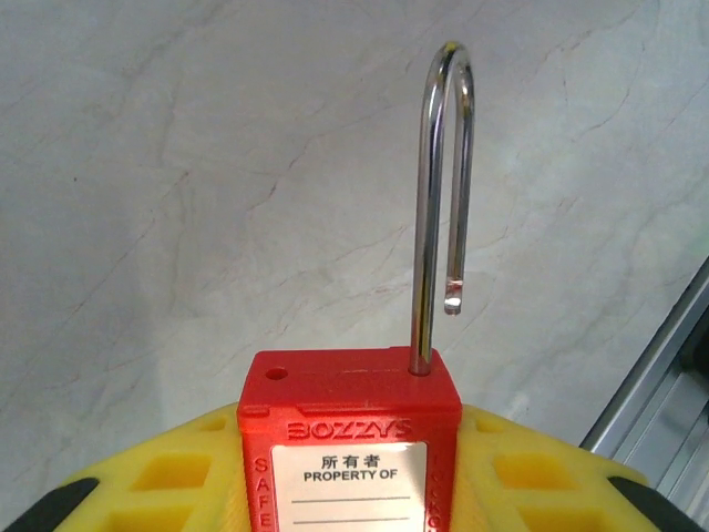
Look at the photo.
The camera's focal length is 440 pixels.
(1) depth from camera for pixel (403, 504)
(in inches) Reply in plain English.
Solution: Approximately 3.2 inches.
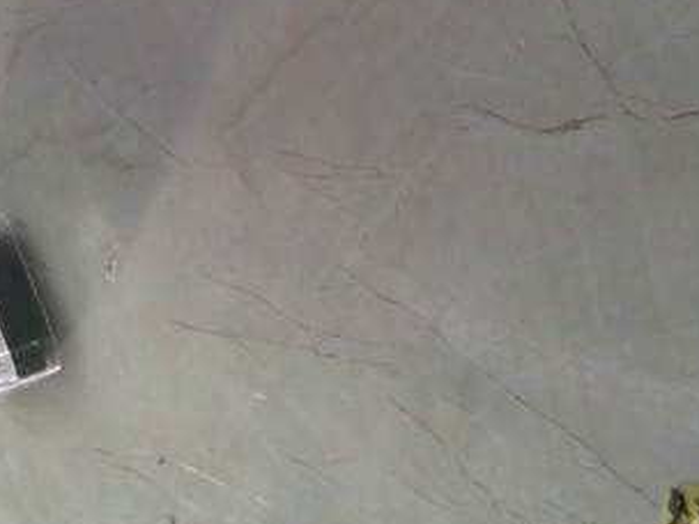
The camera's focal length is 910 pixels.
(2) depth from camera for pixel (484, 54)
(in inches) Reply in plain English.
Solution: Approximately 7.3 inches.
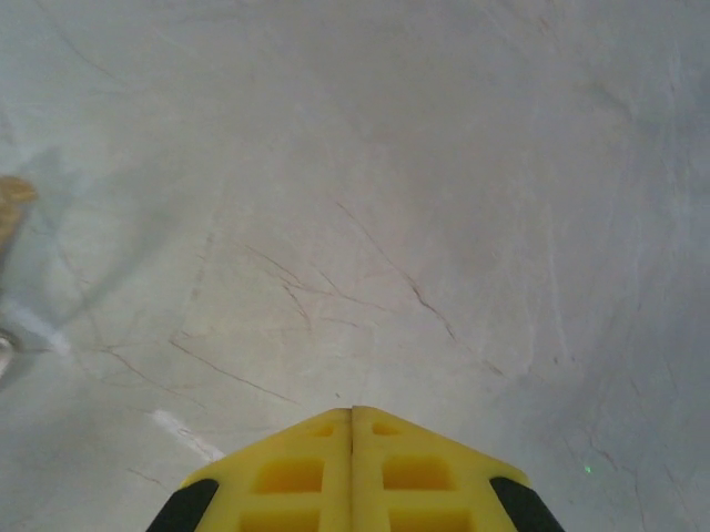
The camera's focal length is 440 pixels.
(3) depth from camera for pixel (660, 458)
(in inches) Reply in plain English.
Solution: Approximately 7.0 inches.
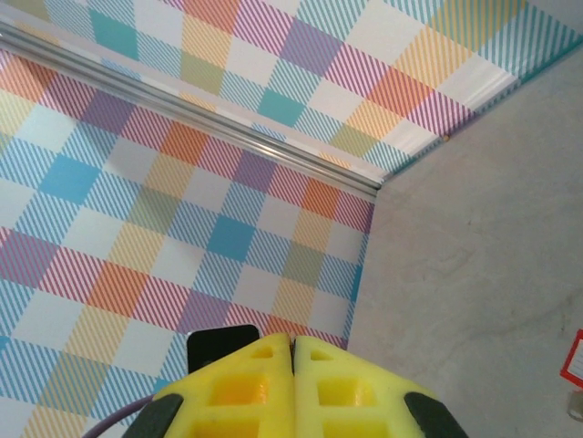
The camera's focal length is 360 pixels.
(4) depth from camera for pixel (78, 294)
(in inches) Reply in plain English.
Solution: Approximately 26.4 inches.
